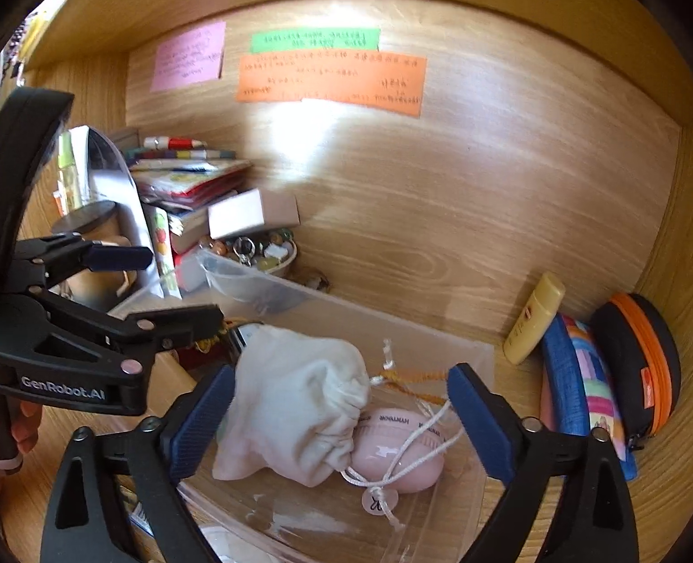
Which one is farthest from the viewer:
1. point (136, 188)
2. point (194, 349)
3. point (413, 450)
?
point (136, 188)

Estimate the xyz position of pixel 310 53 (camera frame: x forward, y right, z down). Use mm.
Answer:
(210, -34, -233)

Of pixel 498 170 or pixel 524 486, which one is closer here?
pixel 524 486

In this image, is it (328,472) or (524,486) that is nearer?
(524,486)

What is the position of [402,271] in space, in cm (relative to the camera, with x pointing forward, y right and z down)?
(30.5, 6.2, -1.1)

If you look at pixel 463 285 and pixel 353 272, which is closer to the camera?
pixel 463 285

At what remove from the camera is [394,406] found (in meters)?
0.14

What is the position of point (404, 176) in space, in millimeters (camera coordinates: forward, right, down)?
(256, 57, -104)

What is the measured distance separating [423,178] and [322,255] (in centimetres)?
14.5

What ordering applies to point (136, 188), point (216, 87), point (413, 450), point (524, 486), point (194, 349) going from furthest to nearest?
point (216, 87), point (136, 188), point (194, 349), point (413, 450), point (524, 486)

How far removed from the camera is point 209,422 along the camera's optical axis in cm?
7.8

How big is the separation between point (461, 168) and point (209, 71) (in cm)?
32.0

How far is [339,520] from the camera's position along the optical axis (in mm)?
127

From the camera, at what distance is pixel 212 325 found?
0.13 m

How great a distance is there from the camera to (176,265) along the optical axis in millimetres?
252

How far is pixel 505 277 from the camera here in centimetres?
26.9

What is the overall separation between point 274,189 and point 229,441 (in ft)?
0.88

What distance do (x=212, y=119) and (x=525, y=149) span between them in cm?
35.5

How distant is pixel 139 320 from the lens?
0.09 m

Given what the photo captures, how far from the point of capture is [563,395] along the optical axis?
165 mm

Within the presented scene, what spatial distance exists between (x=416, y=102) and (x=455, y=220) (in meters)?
0.12

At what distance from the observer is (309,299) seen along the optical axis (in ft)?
0.67

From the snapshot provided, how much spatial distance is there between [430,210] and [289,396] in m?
0.22
